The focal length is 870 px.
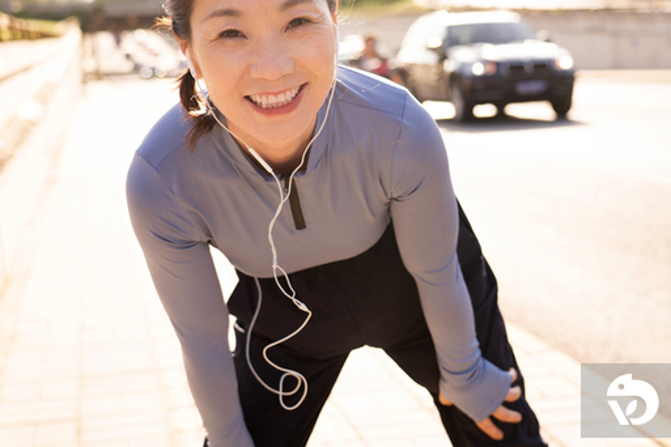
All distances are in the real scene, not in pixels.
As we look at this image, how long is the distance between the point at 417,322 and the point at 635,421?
5.17 ft

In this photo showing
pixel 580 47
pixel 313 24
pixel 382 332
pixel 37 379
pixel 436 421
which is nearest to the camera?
pixel 313 24

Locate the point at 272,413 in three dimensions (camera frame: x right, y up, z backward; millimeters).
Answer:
(-165, -502, -2329)

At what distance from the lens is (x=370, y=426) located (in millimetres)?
3517

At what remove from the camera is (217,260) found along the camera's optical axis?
654cm

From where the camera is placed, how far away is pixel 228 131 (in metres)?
2.00

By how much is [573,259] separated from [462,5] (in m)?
44.7

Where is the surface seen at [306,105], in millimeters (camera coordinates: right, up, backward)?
(-63, 261, -1930)

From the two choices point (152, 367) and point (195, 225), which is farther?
point (152, 367)

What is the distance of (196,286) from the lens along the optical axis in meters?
2.12

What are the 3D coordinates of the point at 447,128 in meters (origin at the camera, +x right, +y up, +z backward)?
(1.86, 1.57, -14.40)

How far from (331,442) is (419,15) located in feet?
180

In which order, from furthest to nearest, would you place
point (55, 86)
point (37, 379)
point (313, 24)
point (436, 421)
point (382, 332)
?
1. point (55, 86)
2. point (37, 379)
3. point (436, 421)
4. point (382, 332)
5. point (313, 24)

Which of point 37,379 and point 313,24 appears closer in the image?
point 313,24

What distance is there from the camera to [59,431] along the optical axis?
3624mm

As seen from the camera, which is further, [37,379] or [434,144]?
[37,379]

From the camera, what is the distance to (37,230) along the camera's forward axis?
774 centimetres

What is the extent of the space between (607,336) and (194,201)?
3152mm

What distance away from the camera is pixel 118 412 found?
379 cm

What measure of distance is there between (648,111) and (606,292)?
1020 cm

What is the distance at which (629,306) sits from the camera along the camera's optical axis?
4989mm

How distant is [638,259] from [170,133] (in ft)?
15.1

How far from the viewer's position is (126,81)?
48.2 m
